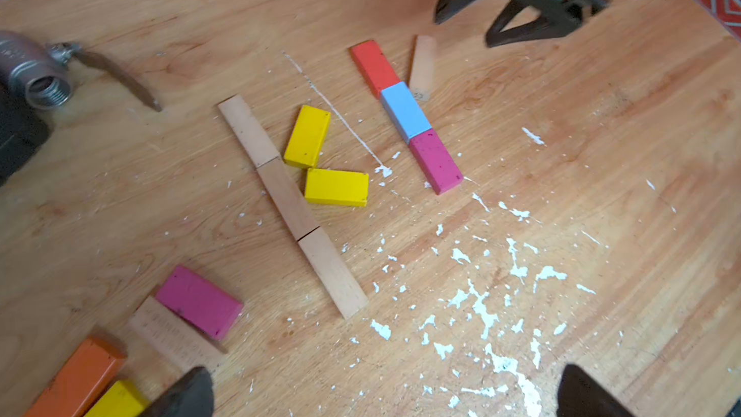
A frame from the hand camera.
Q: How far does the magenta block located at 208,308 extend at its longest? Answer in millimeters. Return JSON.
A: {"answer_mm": 63}
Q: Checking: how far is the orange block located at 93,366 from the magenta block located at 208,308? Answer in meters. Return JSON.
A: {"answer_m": 0.083}
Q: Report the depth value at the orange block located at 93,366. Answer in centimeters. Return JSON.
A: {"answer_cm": 25.0}
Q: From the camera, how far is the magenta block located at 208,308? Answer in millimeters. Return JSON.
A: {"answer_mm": 271}
